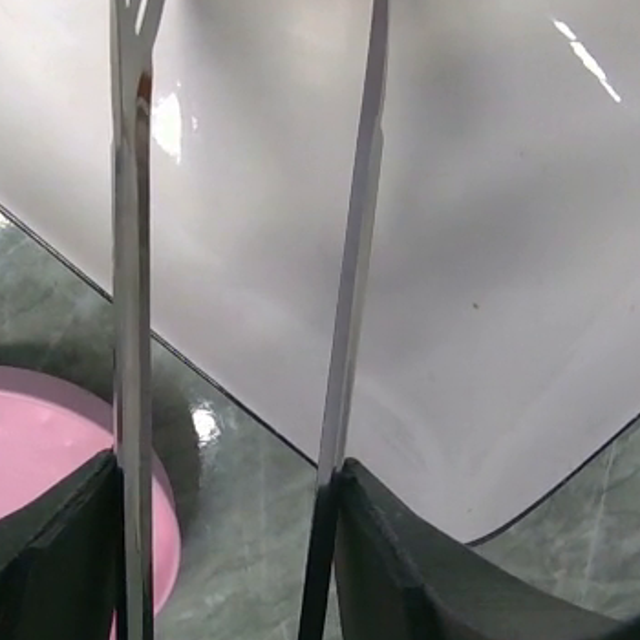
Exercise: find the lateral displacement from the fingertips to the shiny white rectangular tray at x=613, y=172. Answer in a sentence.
The left/right displacement of the shiny white rectangular tray at x=613, y=172 relative to the tool tip is 10 centimetres right.
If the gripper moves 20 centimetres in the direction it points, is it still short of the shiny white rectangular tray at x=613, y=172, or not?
no
